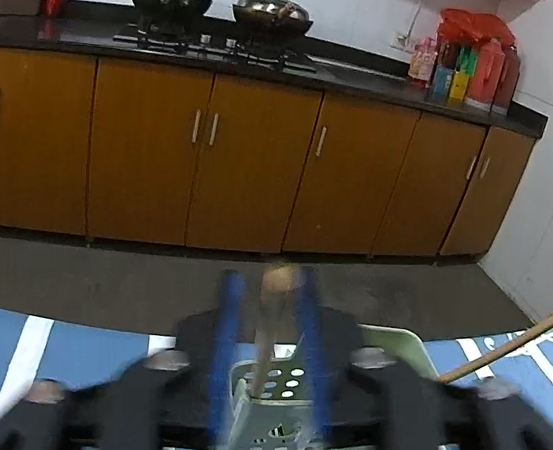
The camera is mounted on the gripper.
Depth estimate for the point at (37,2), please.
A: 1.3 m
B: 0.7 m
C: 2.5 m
A
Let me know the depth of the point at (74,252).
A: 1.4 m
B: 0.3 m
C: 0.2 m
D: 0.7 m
A
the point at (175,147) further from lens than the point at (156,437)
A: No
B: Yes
B
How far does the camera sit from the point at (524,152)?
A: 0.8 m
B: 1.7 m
B
